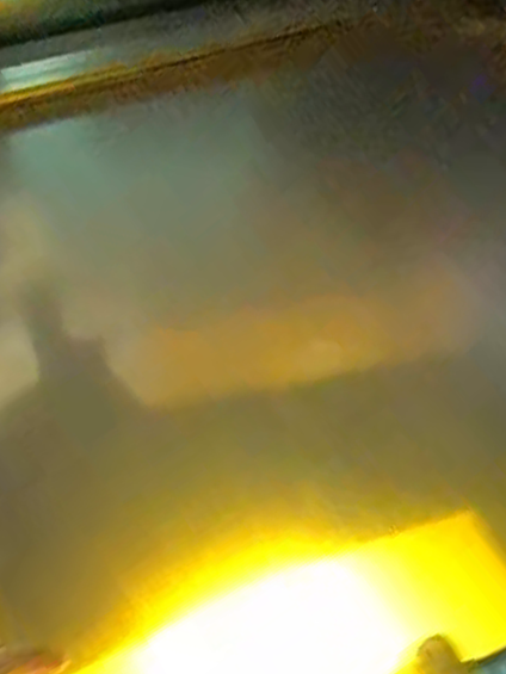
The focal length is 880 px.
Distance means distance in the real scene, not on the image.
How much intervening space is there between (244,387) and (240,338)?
59 millimetres

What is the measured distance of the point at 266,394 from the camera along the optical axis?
1.064 metres

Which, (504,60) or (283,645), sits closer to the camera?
(283,645)

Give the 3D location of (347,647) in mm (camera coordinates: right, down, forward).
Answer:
(87, 289, 853)

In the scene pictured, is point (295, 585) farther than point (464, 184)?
No

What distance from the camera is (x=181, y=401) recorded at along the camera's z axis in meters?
1.058

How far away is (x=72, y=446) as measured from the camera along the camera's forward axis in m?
1.042

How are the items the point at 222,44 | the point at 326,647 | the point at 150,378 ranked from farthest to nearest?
the point at 150,378
the point at 222,44
the point at 326,647

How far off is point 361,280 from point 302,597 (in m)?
0.375

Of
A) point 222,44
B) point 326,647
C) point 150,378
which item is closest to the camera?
point 326,647

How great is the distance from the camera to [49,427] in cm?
103.6

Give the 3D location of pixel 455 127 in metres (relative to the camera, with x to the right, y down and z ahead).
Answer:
(0.235, -0.247, 1.050)

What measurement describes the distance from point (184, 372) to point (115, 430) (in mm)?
107

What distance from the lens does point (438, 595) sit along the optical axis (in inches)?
33.94

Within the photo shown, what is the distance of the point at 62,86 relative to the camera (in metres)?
0.884

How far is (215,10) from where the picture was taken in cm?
93.4

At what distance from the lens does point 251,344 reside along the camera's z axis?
106.3 centimetres

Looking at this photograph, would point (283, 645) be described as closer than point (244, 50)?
Yes

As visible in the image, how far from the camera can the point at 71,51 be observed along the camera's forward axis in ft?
2.879

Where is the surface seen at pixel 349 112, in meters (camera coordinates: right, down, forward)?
(0.111, -0.263, 1.036)

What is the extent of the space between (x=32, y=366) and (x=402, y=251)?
0.454 m

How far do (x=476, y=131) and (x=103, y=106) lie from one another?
43.5 centimetres

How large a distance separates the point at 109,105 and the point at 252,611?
538 mm
